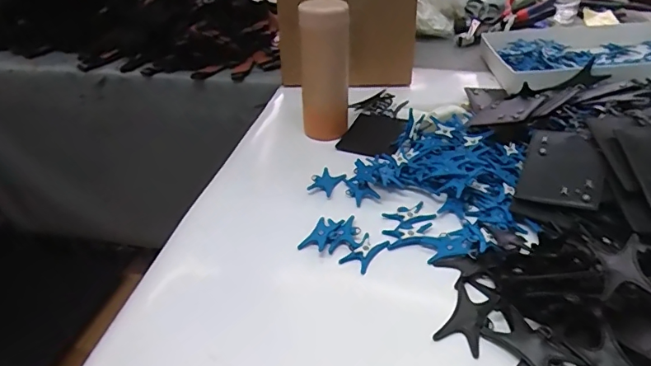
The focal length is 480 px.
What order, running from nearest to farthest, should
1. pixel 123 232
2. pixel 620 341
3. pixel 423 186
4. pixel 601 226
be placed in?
pixel 620 341 → pixel 601 226 → pixel 423 186 → pixel 123 232

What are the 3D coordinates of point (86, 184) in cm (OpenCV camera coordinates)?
(-57.1, 0.3, 114.8)

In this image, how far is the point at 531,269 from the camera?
396 millimetres

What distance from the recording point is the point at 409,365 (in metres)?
0.366

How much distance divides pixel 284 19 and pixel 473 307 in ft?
1.776

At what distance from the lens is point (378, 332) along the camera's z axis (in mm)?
393

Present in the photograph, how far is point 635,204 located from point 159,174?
35.98 inches

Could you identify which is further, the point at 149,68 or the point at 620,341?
the point at 149,68

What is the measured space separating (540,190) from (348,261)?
0.699 ft

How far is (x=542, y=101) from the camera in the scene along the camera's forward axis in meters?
0.614

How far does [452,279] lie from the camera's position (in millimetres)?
432

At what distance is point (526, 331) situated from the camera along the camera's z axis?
14.80 inches

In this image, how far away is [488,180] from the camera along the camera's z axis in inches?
21.22

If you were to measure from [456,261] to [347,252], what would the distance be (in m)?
0.103

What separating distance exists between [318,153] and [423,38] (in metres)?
0.458

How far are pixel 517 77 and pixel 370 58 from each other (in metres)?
0.228

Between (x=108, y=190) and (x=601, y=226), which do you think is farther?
(x=108, y=190)

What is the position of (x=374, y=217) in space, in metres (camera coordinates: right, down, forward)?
(0.052, 0.037, 0.514)

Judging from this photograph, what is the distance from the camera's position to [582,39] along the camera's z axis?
3.011 ft

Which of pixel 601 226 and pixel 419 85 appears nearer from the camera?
pixel 601 226

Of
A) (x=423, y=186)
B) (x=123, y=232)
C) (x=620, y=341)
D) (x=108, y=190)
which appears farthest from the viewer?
(x=123, y=232)

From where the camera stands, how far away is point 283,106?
84.3 cm

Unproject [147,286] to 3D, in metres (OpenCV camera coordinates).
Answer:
(-0.175, 0.102, 0.474)
